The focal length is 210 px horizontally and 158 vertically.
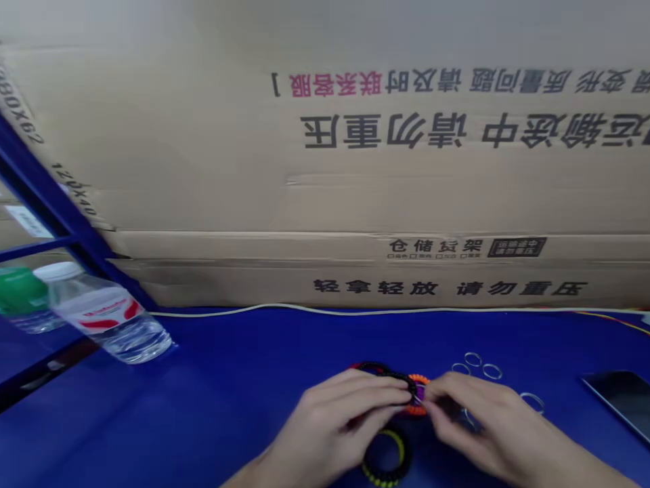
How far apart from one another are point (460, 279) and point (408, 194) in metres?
0.23

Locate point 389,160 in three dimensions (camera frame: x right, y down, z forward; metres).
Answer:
(0.079, -0.135, 0.250)

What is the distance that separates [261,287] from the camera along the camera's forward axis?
17.10 inches

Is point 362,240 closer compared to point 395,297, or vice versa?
point 362,240

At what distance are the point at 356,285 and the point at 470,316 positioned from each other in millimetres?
256

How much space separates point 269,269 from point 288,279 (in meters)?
0.04

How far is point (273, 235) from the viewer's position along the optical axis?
1.102 ft

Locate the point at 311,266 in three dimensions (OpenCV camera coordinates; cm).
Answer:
(-2.1, 5.0, 37.6)

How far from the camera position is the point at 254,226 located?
1.087 ft

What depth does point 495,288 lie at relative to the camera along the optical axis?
13.64 inches

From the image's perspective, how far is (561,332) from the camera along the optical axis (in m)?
0.35

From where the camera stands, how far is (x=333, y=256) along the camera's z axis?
0.35 m

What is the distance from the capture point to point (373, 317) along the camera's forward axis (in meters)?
0.43

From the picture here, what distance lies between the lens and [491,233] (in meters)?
0.28

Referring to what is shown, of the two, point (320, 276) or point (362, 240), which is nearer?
point (362, 240)

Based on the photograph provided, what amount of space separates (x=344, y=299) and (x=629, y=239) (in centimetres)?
48.4

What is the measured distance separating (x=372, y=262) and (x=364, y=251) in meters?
0.03

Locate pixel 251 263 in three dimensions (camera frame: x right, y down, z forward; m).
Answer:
(-0.117, 0.042, 0.381)

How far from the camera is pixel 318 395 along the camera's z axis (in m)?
0.20

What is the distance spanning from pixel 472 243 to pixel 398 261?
0.12 metres
